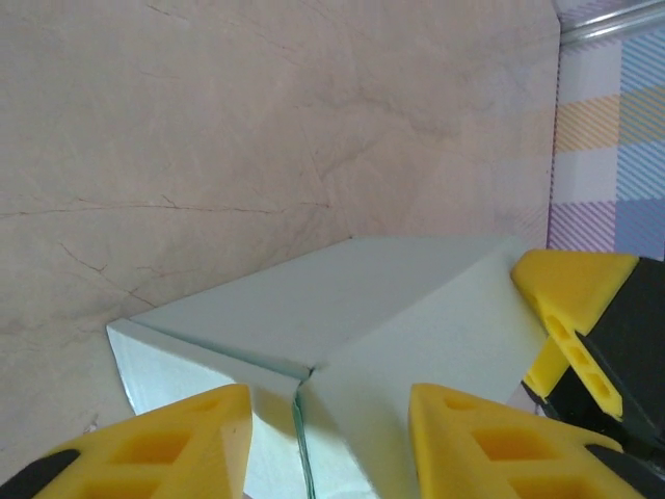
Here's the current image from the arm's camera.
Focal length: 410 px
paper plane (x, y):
not in this picture
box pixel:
x=343, y=301
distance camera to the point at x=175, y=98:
0.172 m
